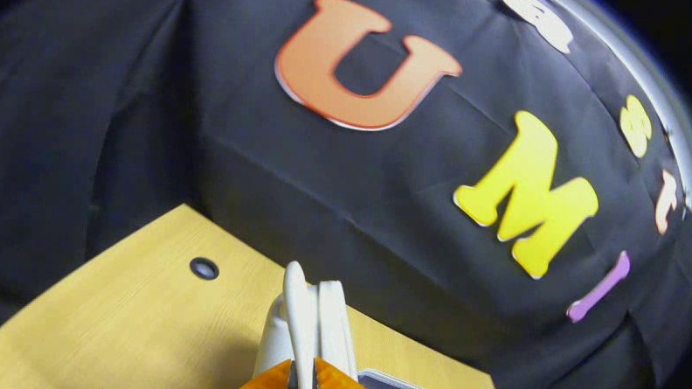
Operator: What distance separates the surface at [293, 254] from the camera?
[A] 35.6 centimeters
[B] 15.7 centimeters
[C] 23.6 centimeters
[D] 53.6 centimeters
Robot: [D]
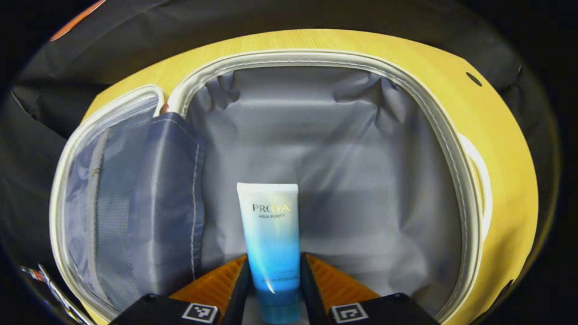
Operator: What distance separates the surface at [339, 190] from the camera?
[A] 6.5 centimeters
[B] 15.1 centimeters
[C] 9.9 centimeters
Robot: [B]
